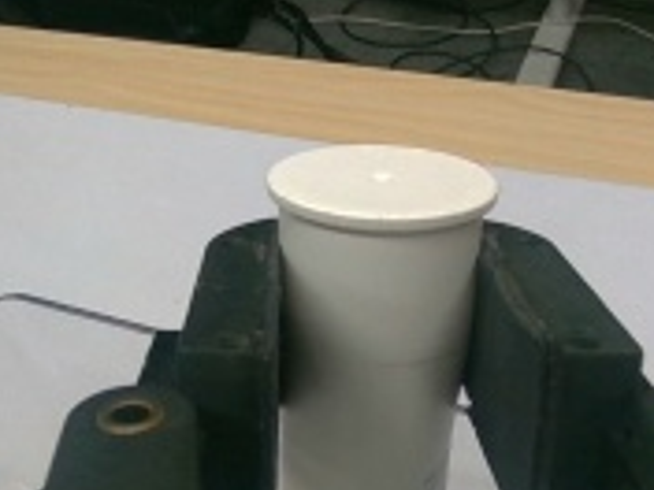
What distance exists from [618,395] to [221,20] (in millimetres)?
1575

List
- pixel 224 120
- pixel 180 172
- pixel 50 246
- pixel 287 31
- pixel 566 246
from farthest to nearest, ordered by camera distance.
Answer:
pixel 287 31, pixel 224 120, pixel 180 172, pixel 50 246, pixel 566 246

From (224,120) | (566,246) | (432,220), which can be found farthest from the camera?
(224,120)

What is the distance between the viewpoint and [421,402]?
0.324 feet

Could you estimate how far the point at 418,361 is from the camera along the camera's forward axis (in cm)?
9.6

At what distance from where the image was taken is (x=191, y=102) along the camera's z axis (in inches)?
17.61

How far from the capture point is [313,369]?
95 mm

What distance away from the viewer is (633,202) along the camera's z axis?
1.096ft

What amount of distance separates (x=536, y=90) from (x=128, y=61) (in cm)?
23.9

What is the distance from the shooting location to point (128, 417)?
0.239 feet

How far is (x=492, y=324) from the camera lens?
0.299 feet

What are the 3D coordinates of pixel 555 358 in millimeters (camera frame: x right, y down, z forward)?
(21, 10, 75)

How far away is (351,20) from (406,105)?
1.317 m

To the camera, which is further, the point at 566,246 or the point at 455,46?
the point at 455,46

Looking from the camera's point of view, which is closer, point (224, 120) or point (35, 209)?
point (35, 209)

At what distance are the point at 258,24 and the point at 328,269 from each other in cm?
170.6

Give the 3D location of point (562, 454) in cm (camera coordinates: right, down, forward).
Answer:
(2.2, 2.0, 7.7)

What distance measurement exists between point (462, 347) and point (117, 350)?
3.97 inches

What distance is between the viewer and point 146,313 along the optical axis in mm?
309

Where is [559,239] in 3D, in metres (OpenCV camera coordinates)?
(0.092, -0.002, 0.322)

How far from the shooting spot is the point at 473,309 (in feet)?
0.323

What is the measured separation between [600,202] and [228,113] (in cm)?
20.2
